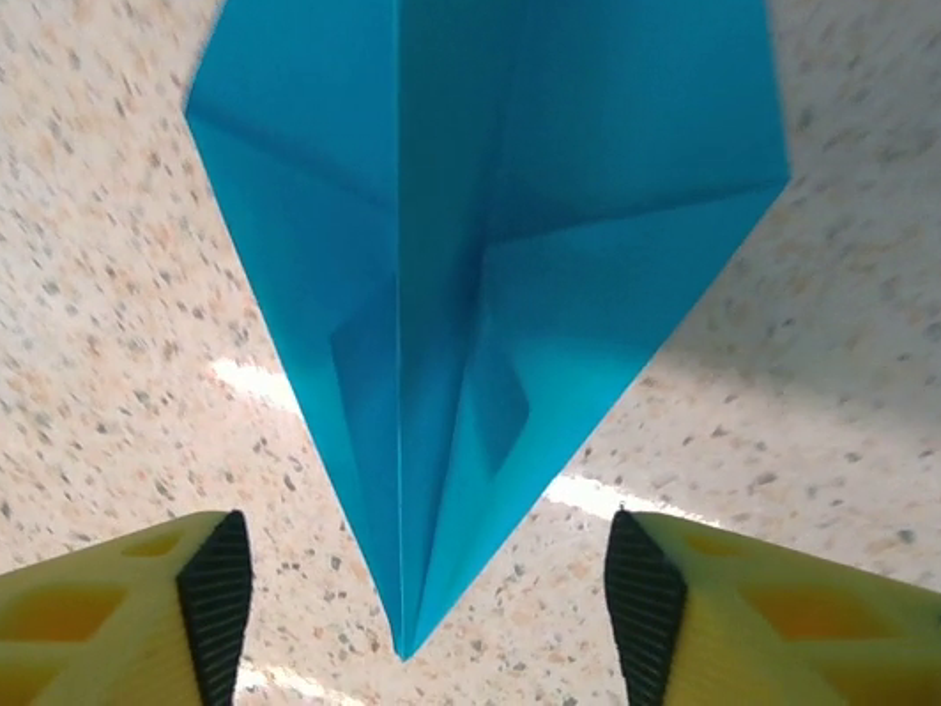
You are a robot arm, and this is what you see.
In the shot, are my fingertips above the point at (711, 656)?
yes
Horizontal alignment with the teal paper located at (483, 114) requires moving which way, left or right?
right
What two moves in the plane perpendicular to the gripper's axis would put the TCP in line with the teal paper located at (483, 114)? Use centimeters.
right: 1 / up: 4
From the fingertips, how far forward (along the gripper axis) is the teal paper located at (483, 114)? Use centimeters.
6
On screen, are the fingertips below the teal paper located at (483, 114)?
yes
